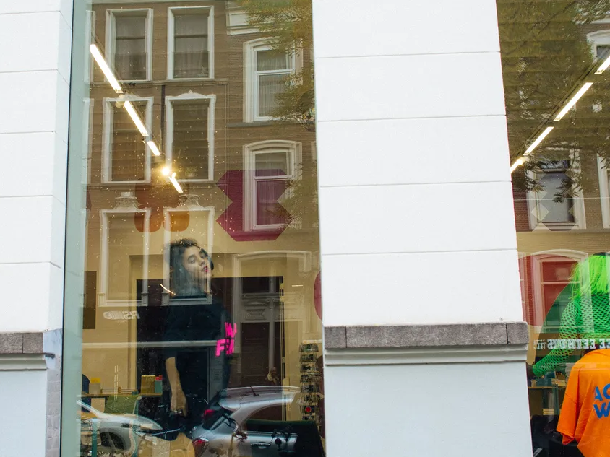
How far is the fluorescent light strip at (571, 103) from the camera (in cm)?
598.0
